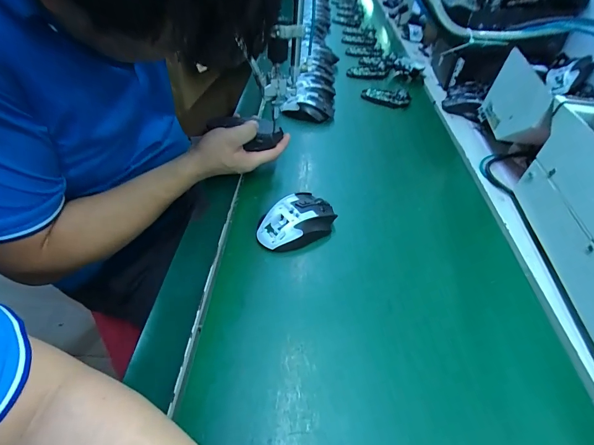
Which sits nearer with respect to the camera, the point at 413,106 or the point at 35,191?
the point at 35,191

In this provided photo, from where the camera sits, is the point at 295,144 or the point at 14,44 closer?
the point at 14,44

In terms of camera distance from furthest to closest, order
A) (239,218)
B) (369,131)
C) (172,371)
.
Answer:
(369,131) > (239,218) > (172,371)

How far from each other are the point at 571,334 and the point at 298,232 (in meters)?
0.337

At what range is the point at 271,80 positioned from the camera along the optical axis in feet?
1.480

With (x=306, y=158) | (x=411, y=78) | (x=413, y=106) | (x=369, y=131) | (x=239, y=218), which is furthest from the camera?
(x=411, y=78)

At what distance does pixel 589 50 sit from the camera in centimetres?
71.5

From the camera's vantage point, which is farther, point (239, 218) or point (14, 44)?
point (239, 218)

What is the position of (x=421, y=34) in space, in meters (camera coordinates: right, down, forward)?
(0.441, -0.669, 1.155)

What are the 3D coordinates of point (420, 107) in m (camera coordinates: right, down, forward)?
(0.299, -0.279, 0.786)

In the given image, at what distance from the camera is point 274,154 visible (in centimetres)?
51.8

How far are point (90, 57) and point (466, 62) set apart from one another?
2.587 ft

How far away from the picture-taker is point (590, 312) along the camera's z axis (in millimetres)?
356

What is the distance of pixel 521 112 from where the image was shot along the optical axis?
0.546 meters

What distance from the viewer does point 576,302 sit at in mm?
375

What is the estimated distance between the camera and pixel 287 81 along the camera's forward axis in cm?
46.5

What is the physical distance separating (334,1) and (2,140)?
1735 millimetres

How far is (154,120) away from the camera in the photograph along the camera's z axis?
0.549m

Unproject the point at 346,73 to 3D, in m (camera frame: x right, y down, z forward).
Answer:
(0.141, -0.425, 0.924)

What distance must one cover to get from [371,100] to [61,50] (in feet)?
2.091

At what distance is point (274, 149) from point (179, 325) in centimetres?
29.7

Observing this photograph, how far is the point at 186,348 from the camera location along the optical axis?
0.324 meters

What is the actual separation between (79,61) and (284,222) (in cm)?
30.5
